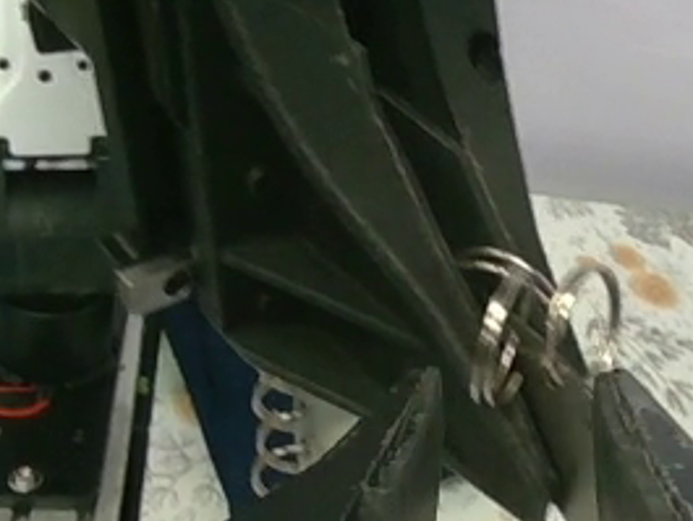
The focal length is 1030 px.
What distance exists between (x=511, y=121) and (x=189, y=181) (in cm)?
6.2

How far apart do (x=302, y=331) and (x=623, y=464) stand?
112 mm

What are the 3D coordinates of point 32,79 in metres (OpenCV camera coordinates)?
(-0.142, -0.083, 0.501)

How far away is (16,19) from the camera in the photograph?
0.499 m

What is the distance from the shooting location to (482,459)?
7.00 inches

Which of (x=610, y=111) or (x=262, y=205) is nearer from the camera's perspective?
(x=262, y=205)

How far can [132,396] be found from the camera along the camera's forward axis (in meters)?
0.611

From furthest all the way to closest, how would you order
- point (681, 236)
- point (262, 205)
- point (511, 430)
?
1. point (681, 236)
2. point (262, 205)
3. point (511, 430)

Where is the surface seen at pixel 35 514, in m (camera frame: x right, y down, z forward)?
(-0.152, 0.127, 0.542)

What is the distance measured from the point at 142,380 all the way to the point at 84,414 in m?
0.055

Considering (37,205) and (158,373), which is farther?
(158,373)

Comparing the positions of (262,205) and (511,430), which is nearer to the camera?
(511,430)

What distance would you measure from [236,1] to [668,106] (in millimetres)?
782

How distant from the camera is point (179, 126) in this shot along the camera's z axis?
0.646 feet

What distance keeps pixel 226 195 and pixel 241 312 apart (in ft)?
0.092

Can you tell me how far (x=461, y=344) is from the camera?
0.568 feet

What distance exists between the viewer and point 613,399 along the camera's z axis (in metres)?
0.125

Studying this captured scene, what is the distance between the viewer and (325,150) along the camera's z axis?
17.1 centimetres

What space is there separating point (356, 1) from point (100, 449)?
1.390 feet

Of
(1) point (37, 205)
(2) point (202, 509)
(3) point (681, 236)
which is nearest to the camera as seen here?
(1) point (37, 205)

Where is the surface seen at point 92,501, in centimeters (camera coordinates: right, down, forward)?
(-12.6, 12.3, 54.9)

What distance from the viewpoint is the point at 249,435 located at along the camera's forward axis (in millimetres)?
577

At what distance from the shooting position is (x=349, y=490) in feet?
0.320
